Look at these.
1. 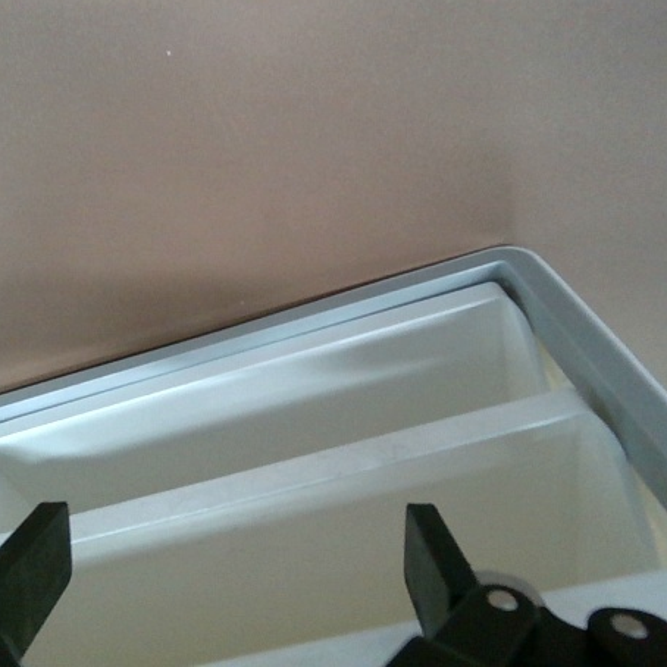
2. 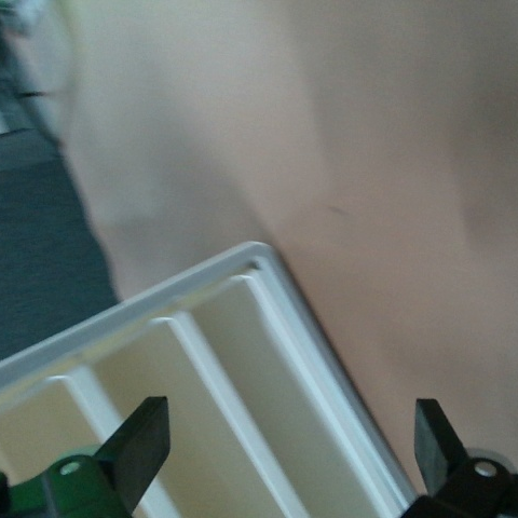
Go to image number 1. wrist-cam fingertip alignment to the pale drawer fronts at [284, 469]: 1.4 centimeters right; 0.9 centimeters up.
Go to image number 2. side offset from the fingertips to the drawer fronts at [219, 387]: 5.6 centimeters left.
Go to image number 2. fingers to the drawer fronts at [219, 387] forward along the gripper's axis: 11.2 centimeters.
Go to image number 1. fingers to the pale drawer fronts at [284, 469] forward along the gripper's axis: 3.0 centimeters.
